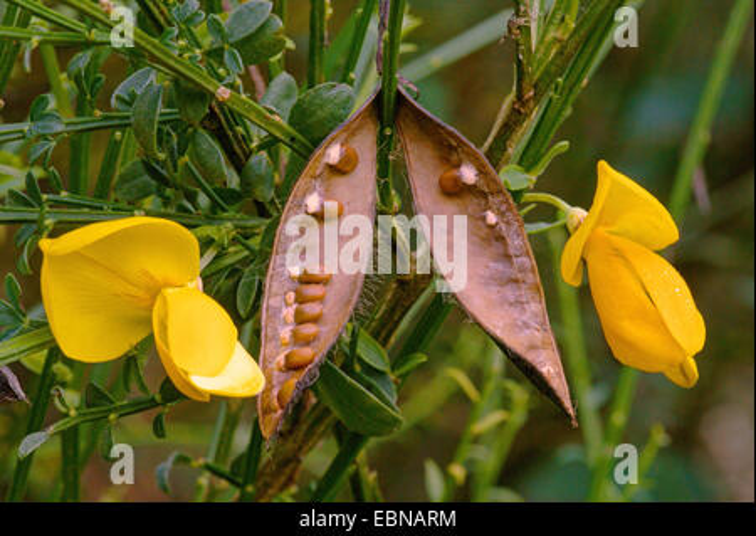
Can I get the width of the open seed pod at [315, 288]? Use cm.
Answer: Approximately 0.9 cm
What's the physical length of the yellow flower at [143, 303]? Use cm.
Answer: Approximately 2.6 cm
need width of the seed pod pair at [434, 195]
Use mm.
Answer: Approximately 27 mm
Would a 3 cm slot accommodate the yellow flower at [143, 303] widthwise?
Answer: Yep
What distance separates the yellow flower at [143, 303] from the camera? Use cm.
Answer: Approximately 15.3 cm
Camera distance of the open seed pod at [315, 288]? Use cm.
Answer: Approximately 15.1 cm
